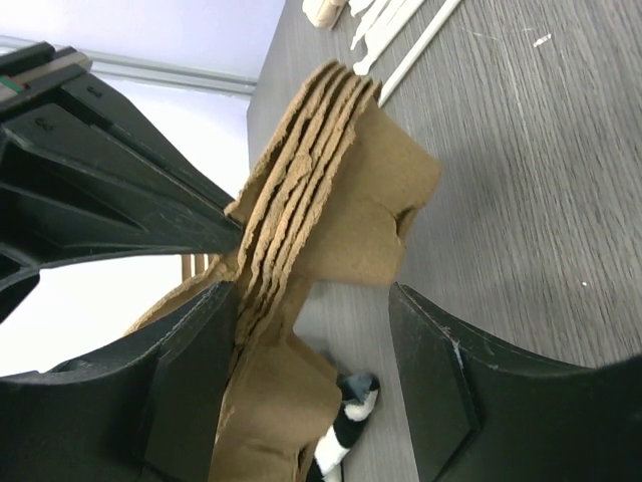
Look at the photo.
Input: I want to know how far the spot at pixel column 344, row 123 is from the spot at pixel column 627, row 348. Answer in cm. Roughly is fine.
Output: ~13 cm.
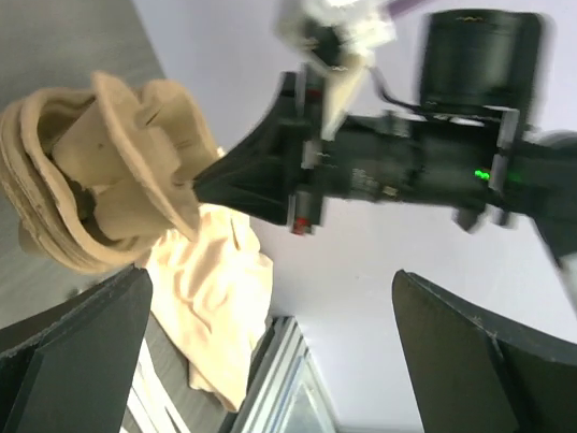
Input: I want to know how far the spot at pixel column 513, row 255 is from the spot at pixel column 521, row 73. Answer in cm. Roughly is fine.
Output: ~36 cm.
